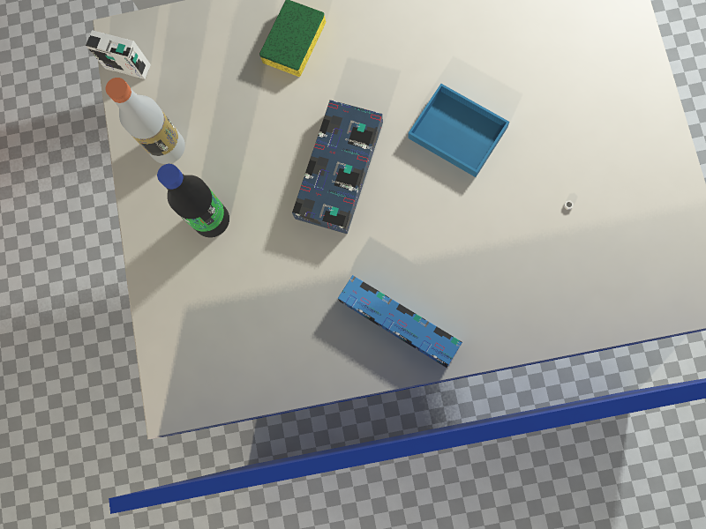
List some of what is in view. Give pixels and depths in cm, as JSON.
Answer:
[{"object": "sponge", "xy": [293, 37], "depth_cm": 128.6}, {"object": "tray", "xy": [458, 130], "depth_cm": 126.2}, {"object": "box", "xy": [118, 54], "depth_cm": 124.2}]

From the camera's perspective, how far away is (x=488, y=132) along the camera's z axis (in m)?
1.258

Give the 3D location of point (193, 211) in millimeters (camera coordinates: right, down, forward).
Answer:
(-227, -76, 1119)

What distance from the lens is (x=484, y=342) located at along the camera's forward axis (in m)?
1.194

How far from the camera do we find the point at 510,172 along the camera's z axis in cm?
124.5

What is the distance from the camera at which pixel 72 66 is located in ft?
7.152

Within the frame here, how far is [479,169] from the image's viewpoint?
1.233 meters

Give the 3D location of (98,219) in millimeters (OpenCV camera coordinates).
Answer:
(-675, -118, 2083)

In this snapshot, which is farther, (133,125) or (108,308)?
(108,308)

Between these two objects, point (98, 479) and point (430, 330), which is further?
point (98, 479)

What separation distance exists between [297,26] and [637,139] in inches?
22.69

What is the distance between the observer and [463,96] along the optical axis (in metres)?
1.250

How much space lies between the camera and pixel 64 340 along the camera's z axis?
2.023 m

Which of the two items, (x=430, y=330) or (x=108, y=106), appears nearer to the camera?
(x=430, y=330)

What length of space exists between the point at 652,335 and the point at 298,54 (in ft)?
2.323

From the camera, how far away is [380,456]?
102.0 cm

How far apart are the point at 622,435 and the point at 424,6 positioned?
114.3cm

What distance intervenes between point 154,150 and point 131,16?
0.286 meters
